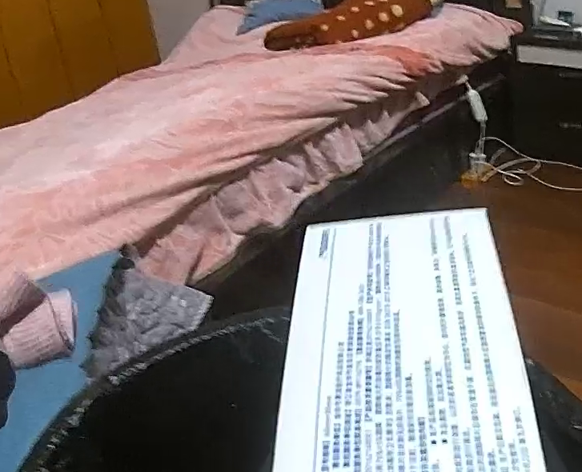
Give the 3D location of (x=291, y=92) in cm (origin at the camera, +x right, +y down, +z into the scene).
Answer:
(-1.1, -31.5, 105.0)

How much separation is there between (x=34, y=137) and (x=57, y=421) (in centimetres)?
154.0

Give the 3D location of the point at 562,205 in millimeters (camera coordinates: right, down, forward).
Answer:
(790, -116, 1297)

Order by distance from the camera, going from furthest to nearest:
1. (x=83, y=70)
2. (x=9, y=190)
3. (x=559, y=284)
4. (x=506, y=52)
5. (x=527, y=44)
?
(x=83, y=70), (x=506, y=52), (x=527, y=44), (x=559, y=284), (x=9, y=190)

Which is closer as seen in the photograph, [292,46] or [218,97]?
[218,97]

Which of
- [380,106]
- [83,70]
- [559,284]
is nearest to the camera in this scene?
[559,284]

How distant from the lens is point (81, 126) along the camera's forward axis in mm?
1371

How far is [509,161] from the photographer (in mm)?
1592

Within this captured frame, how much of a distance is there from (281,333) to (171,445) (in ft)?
0.378

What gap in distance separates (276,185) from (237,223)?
0.118 metres

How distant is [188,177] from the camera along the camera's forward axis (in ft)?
2.892

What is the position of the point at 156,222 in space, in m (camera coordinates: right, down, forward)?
(-0.234, -0.030, 0.830)

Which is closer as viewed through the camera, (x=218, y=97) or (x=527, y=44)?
(x=218, y=97)

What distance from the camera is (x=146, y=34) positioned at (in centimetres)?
341.9

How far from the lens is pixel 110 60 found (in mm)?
3273

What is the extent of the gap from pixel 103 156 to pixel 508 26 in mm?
1492

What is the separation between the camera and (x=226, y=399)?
0.336 m

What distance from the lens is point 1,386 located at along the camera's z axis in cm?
13.6

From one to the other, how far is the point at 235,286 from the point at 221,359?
0.608m

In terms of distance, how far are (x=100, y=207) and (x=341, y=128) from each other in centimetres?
58.6

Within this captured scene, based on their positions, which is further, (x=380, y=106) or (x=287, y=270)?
(x=380, y=106)

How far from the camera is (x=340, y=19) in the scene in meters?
1.484

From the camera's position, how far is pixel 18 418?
34.2 cm
